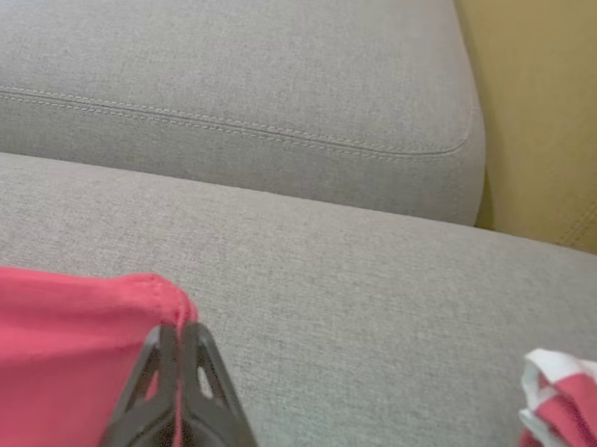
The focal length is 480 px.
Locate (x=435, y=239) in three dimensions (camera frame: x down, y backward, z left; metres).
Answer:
(0.010, -0.288, -0.072)

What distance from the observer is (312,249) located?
251mm

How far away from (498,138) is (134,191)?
37.5cm

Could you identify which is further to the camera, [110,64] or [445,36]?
[445,36]

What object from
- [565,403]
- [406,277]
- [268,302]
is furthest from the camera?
[406,277]

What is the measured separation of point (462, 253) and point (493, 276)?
0.02 metres

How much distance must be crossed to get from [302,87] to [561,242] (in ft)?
0.78

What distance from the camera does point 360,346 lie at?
204 mm

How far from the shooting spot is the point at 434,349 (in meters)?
0.21

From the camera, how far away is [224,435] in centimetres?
6.9

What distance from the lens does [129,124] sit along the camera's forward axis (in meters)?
0.38

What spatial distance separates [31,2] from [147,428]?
503mm

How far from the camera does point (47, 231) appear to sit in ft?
0.71

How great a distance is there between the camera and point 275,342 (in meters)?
0.20

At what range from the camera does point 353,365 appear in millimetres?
196

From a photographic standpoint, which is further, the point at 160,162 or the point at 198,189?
the point at 160,162

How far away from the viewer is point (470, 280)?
25.9 centimetres

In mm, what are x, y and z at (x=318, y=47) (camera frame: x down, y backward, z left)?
(-149, -451, -14)

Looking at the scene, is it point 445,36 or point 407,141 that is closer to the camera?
point 407,141

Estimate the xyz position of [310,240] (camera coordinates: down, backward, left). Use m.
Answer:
(0.009, -0.258, -0.006)

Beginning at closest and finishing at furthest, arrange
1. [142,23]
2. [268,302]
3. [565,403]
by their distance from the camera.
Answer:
[565,403] < [268,302] < [142,23]

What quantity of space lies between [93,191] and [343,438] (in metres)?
0.18

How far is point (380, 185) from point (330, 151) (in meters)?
0.05
